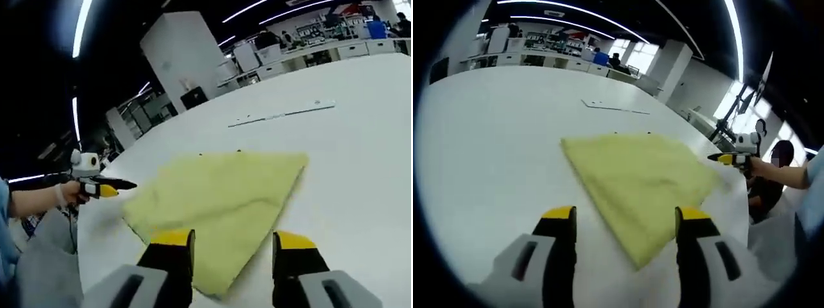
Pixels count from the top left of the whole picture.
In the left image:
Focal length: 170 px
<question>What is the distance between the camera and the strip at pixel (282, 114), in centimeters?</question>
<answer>35.8cm</answer>
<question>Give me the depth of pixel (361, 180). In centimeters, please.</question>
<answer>12.0cm</answer>
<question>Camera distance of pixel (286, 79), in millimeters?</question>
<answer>673mm</answer>
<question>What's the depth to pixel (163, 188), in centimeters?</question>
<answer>35.7cm</answer>
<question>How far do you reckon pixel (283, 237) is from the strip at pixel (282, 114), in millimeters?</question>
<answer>334mm</answer>
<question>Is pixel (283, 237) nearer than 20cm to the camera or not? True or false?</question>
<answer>true</answer>
